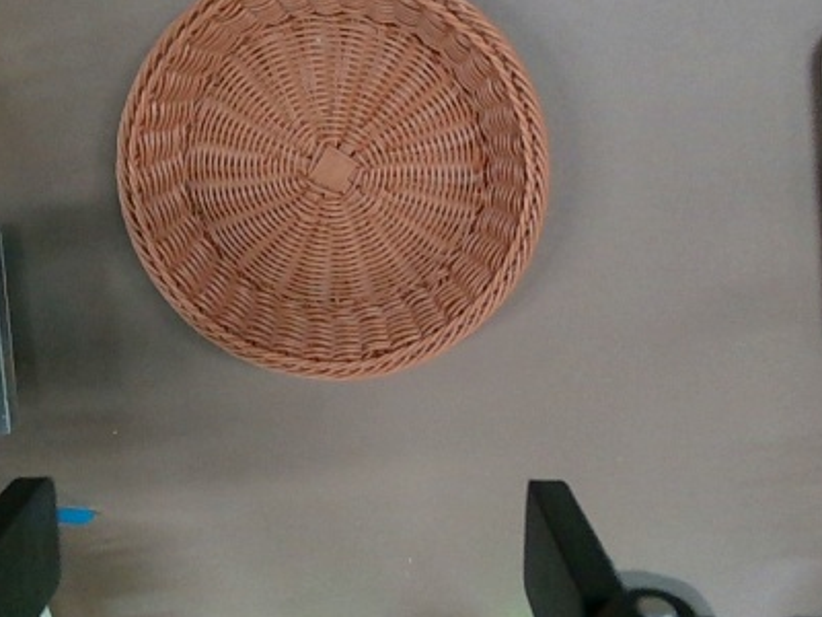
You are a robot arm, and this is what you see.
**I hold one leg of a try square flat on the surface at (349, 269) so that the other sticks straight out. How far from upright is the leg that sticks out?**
about 1 deg

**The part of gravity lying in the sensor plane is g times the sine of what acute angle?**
about 21 deg

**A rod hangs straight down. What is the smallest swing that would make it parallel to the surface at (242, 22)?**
about 34 deg

